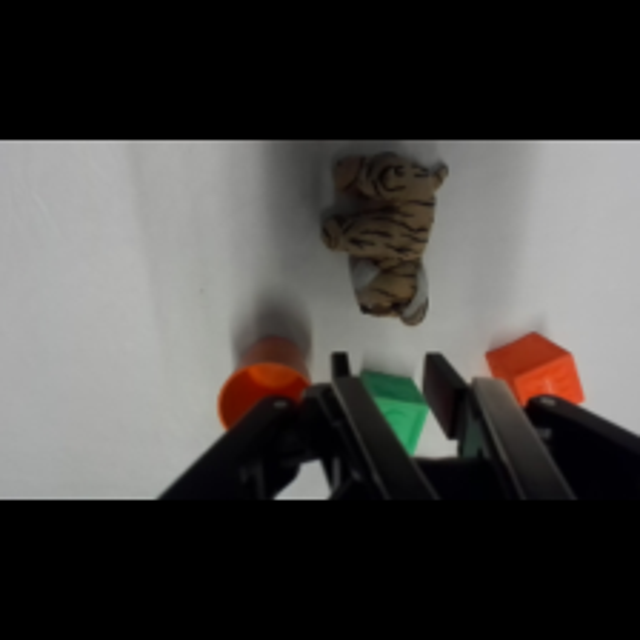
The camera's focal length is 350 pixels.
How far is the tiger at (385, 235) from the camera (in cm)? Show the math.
Actual size ≈ 8.6 cm
Edge pixels: (322, 226), (427, 241)
Size in the image = √((427 − 322)² + (241 − 226)²) = 106 px
Depth = focal length × actual size / size in the image = 350 × 8.6 / 106 = 28.4 cm
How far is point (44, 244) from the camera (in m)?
0.302
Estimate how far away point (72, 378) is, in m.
0.343
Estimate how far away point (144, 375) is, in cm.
34.6
